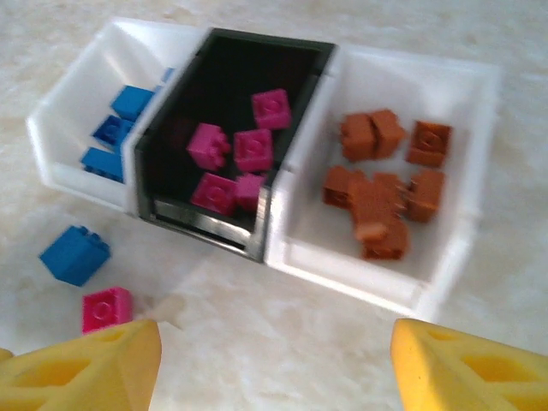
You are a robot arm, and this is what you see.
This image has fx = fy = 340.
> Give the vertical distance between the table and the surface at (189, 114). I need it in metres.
0.056
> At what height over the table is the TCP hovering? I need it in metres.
0.173
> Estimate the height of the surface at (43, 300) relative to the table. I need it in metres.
0.000
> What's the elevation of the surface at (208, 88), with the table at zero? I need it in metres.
0.053
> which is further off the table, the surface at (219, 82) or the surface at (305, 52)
surface at (305, 52)
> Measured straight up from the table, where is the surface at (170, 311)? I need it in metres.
0.000
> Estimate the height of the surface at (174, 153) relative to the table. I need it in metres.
0.047
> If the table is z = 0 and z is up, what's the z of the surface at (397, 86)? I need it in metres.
0.055
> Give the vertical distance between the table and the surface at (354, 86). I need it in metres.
0.052
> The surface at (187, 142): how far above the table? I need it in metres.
0.040
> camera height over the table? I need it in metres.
0.271
